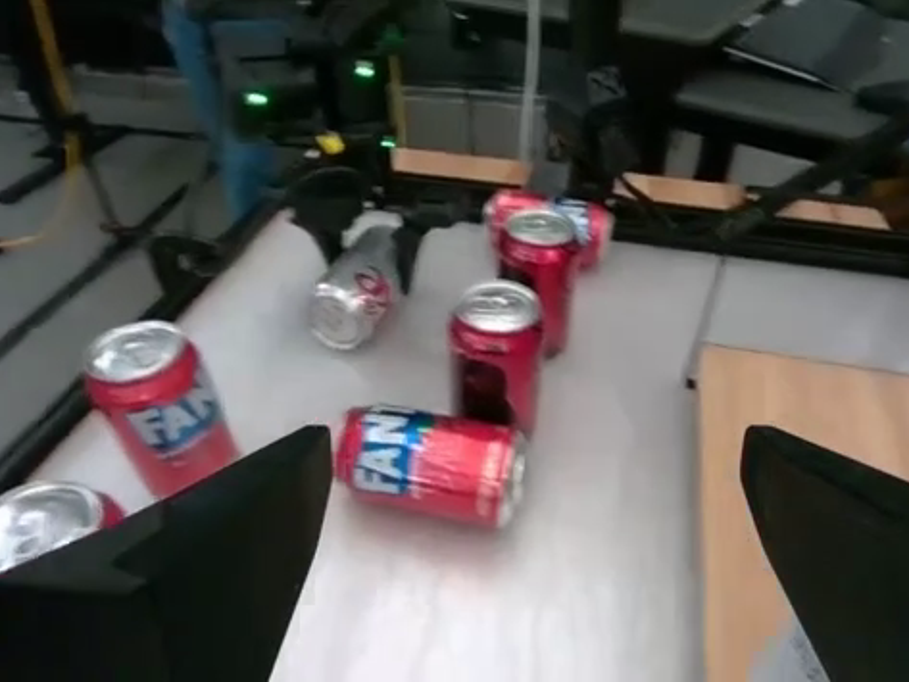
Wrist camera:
Input: Which way should a wrist camera swing, right or left, to re-center its view from the silver can near (356,296) to the red can near (147,377)?
Output: Left.
Input: Suppose a leash fixed at the camera lets a toy go as far as the red can near (147,377) at most. Could the toy get to the silver can near (356,296)?
Output: No.
Input: If we keep only the pixel columns to the right of the silver can near (356,296)'s center, is the red can near (147,377)'s center kept?
Output: No.
